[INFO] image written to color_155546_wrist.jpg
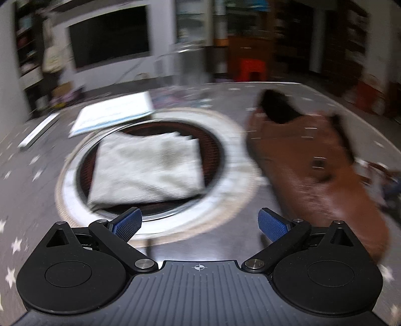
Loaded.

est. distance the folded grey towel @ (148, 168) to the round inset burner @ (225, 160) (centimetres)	10.9
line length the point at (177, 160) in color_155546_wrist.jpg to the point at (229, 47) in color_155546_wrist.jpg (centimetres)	233.1
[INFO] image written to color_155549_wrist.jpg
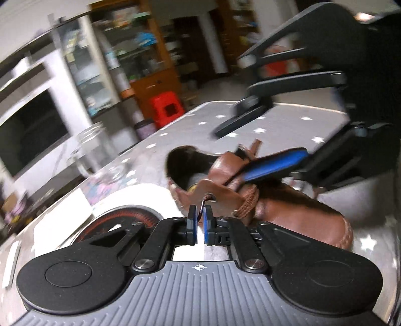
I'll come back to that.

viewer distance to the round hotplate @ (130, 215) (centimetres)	30.6
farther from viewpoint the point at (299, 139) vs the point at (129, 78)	point at (129, 78)
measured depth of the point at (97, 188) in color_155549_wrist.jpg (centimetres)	42.2
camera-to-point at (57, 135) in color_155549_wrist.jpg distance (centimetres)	170.3
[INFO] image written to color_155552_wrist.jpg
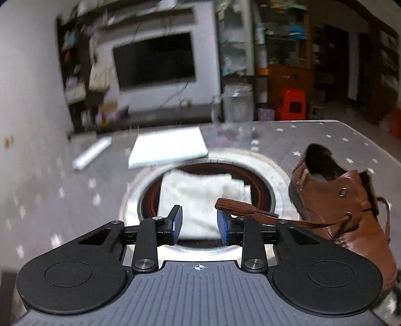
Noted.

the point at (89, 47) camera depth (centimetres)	175.8
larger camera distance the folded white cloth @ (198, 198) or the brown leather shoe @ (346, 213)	folded white cloth
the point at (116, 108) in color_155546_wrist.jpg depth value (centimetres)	43.0
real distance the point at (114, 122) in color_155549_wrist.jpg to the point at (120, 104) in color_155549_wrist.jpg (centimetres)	25.3
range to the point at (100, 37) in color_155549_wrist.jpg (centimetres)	158.6
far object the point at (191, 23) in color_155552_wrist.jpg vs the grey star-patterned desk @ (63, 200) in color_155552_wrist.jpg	point at (191, 23) in color_155552_wrist.jpg
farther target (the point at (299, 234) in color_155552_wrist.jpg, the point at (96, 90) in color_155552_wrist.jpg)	point at (96, 90) in color_155552_wrist.jpg
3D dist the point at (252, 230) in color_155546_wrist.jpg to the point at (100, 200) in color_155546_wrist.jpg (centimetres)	17.6
